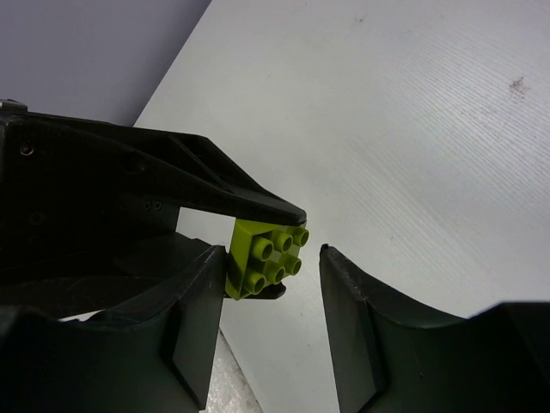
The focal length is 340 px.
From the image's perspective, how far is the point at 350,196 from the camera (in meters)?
0.38

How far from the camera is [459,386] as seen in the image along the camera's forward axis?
4.2 cm

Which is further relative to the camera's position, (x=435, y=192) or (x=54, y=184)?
(x=435, y=192)

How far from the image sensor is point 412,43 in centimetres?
36.5

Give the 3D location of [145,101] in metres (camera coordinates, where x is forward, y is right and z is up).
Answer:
(0.704, -0.264, 0.215)

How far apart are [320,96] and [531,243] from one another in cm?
27.1

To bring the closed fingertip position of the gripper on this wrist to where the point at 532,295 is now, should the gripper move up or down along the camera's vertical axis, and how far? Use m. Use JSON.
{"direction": "down", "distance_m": 0.054}

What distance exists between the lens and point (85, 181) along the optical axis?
126 millimetres

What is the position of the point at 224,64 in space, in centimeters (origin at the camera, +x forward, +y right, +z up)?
(53.7, -7.5, 22.4)

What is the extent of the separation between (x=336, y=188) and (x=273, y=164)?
9.9 cm

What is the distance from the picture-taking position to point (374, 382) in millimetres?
66

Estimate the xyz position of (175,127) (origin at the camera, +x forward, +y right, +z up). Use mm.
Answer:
(590, -168, 135)

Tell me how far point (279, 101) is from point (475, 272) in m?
0.31

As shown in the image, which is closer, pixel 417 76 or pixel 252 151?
pixel 417 76

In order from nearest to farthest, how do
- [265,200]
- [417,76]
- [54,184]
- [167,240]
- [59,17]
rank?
[54,184], [265,200], [167,240], [417,76], [59,17]

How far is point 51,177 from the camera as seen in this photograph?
12.1cm

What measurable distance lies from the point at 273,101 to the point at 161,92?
0.889ft

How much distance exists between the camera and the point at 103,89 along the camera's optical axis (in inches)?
25.31

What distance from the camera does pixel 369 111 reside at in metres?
0.38

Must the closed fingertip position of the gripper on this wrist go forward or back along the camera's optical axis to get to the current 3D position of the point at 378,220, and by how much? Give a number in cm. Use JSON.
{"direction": "forward", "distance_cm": 21.2}

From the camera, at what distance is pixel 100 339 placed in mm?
47

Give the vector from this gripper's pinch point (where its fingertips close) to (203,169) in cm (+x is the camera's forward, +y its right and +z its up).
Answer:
(0.7, -3.2, 3.7)

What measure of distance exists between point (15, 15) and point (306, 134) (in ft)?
1.55

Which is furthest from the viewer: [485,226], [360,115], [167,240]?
[360,115]

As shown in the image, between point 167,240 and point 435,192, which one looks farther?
point 435,192

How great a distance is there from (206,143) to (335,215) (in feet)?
0.77

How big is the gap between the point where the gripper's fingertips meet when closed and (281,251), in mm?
4
